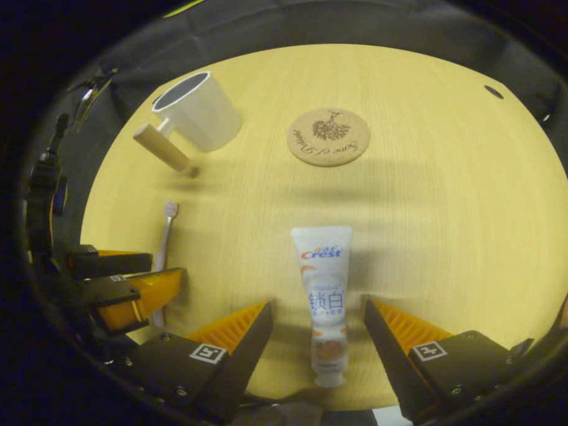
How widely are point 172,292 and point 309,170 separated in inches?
7.71

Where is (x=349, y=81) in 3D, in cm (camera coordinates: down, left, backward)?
(-22.4, -8.5, -22.1)

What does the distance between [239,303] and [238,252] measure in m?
0.058

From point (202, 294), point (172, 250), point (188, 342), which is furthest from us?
point (172, 250)

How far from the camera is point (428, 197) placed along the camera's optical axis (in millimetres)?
157

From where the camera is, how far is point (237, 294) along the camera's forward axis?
177mm

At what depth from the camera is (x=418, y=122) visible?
17.9 centimetres

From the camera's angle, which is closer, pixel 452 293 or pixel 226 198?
pixel 452 293

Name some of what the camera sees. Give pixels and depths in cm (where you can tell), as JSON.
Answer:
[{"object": "toothbrush", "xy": [165, 240], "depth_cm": 20.8}, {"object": "cup", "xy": [198, 110], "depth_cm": 17.0}, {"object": "white toothpaste tube", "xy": [323, 295]}, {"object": "round cork coaster", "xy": [327, 136], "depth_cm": 20.0}]

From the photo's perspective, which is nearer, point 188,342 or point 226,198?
point 188,342

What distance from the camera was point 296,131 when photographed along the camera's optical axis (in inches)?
8.36

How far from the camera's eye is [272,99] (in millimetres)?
243

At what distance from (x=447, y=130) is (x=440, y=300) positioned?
23.0 centimetres

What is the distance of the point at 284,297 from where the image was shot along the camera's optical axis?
166 mm

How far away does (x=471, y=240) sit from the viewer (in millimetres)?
131

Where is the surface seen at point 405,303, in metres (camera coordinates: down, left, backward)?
(0.093, -0.106, -0.136)

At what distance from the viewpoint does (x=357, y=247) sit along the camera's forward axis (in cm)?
16.3

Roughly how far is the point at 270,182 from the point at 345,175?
0.251 ft
